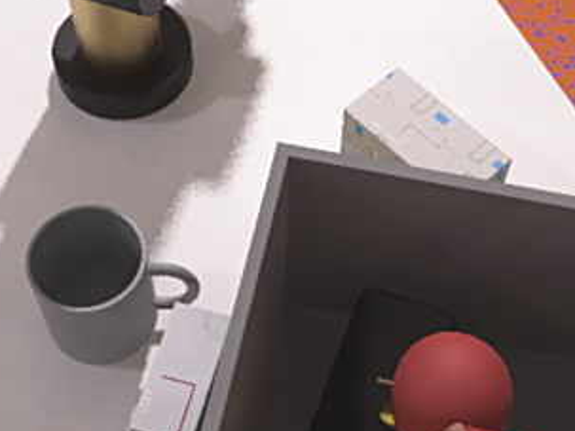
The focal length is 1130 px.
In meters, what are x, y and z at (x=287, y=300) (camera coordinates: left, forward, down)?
(0.000, 0.914, 0.068)

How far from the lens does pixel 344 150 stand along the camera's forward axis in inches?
38.36

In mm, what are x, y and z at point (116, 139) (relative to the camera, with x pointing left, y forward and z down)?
(150, 997, -67)

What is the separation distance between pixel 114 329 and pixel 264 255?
0.192 m

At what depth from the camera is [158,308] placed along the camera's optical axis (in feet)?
2.923

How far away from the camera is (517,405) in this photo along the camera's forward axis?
87.5 centimetres

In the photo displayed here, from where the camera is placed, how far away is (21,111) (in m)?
1.011

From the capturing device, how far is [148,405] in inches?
27.89

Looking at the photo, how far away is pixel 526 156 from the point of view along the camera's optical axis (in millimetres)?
991

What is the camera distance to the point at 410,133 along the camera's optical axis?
0.914 m

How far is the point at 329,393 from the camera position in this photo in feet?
2.610

